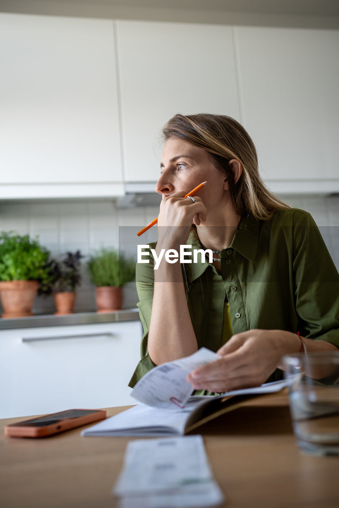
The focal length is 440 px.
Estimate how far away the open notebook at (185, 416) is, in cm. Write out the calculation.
Edges: (81, 434), (286, 383)
True size parallel to the image plane: about 28.7 cm
Apparent size = sqrt((286 - 81)^2 + (434 - 383)^2) = 211 px
Distance from the camera = focal length * true size / apparent size = 440 * 28.7 / 211 = 59.8 cm
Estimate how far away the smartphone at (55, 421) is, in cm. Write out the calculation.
Edges: (6, 436), (104, 410)
True size parallel to the image plane: about 14.7 cm
Apparent size = sqrt((104 - 6)^2 + (436 - 410)^2) = 101 px
Distance from the camera = focal length * true size / apparent size = 440 * 14.7 / 101 = 64.0 cm
